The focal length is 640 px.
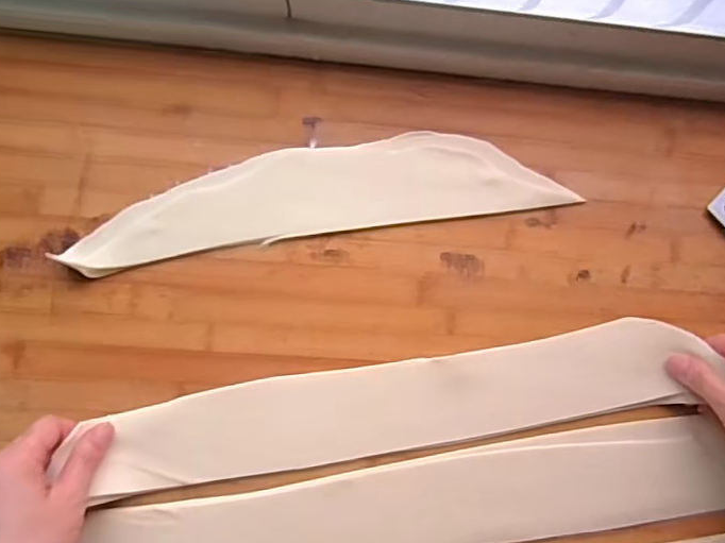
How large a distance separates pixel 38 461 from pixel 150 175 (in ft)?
0.657

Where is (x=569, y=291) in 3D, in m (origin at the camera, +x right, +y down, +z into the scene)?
(0.156, 0.015, 0.471)

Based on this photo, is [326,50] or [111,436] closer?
[111,436]

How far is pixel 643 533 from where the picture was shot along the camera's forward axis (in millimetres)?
443

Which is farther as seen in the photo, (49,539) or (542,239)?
(542,239)

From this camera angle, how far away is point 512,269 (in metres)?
0.469

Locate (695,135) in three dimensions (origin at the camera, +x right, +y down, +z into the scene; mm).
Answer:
(266, -109, 492)

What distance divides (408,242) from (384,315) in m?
0.056

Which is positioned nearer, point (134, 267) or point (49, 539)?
point (49, 539)

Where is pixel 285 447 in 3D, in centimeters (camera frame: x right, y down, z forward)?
(-5.1, 12.0, 44.1)

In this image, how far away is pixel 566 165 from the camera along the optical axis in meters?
0.489

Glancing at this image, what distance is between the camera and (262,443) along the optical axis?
44.1 cm

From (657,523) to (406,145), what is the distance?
333 mm

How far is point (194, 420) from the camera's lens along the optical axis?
43.9 centimetres

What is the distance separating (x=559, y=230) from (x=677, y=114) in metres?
0.141

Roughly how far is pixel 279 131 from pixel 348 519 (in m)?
0.280

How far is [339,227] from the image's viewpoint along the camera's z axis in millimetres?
473

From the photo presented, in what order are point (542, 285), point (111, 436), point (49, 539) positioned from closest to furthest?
point (49, 539)
point (111, 436)
point (542, 285)

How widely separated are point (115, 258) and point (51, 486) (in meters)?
0.148

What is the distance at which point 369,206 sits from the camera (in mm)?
474

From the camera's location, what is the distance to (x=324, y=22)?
0.475m

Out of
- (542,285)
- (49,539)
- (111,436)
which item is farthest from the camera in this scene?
(542,285)

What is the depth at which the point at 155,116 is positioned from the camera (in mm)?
486
